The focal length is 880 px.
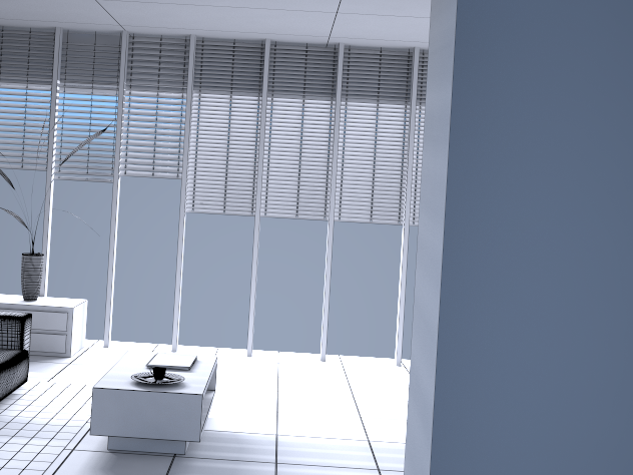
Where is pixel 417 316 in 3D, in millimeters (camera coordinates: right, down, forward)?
(249, 194, 2236)

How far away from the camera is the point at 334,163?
845 centimetres

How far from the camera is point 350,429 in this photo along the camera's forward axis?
6.16m

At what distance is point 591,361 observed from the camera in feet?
7.64

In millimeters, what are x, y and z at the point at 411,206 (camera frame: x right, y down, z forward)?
(913, -301, 8627)

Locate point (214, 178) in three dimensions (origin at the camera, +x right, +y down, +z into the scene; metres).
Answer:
(-0.99, -0.57, 8.54)

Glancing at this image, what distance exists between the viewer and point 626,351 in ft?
7.64

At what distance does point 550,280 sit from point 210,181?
21.2 ft

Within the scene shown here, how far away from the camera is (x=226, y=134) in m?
8.52

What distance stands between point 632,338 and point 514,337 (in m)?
0.30

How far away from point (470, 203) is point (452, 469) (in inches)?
26.9

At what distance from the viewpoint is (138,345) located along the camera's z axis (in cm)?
871

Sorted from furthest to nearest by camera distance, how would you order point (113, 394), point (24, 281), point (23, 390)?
point (24, 281) > point (23, 390) > point (113, 394)

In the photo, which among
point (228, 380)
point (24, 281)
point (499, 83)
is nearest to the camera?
point (499, 83)

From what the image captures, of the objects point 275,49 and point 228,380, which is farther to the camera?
point 275,49

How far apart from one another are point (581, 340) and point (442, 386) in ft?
1.23

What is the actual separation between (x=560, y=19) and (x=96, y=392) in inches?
148

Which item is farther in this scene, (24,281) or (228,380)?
(24,281)

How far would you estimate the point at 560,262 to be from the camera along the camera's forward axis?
7.58 feet

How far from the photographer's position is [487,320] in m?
2.31

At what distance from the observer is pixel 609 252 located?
2316 millimetres

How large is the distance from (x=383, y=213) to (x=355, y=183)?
40cm

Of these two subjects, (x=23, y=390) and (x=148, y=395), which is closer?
(x=148, y=395)
